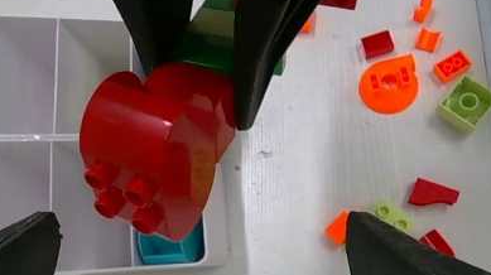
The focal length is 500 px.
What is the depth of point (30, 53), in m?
0.41
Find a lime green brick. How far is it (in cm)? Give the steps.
Position in the image: (470, 102)
Endpoints: (452, 124), (481, 85)
Size in pixels = sqrt((481 - 452)^2 + (124 - 85)^2) = 49 px
Physical size: about 3.6 cm
Depth = focal length * physical size / size in pixels = 500 * 3.6 / 49 = 36.7 cm
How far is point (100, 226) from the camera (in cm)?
40.2
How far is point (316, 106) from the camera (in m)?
0.42
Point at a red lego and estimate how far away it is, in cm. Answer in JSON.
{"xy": [155, 136], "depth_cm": 15.2}
